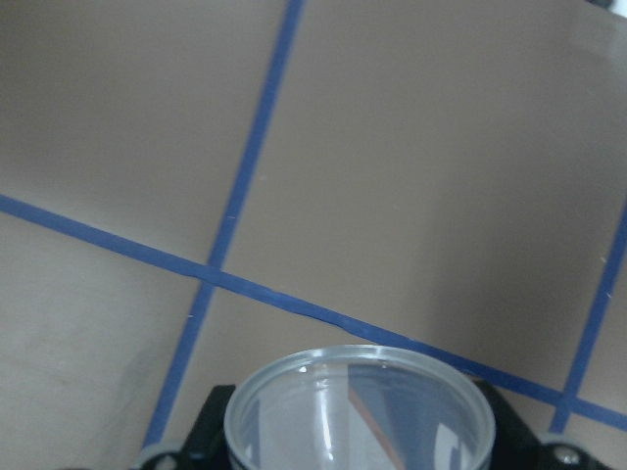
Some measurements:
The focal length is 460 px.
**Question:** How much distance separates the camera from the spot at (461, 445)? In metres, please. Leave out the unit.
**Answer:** 0.16

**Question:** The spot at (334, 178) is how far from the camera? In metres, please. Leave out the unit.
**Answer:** 0.28

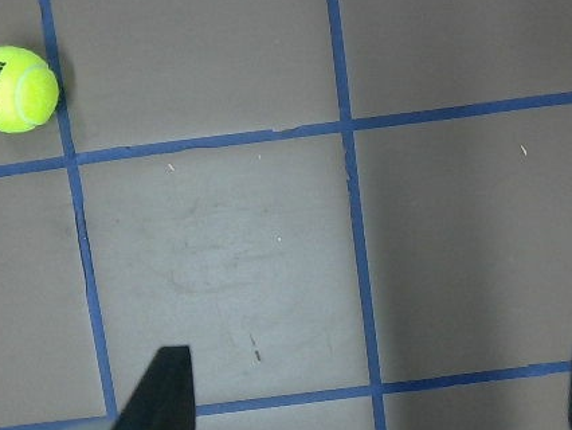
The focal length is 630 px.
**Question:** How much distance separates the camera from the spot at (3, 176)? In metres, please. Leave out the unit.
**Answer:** 0.56

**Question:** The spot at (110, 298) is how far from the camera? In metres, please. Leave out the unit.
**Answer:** 0.57

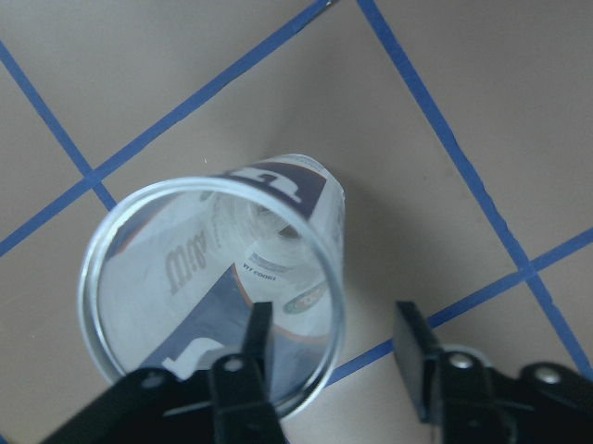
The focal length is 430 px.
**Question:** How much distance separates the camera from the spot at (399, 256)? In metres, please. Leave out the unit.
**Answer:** 0.32

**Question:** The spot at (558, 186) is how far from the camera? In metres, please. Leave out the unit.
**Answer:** 0.30

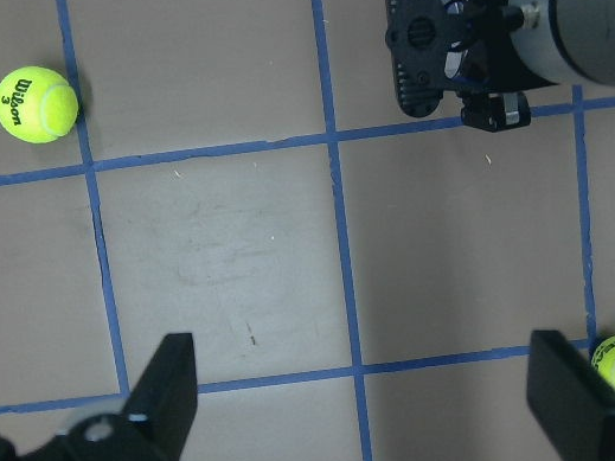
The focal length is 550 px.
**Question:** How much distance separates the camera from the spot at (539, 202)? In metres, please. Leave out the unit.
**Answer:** 0.54

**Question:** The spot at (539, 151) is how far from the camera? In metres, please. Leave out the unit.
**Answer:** 0.53

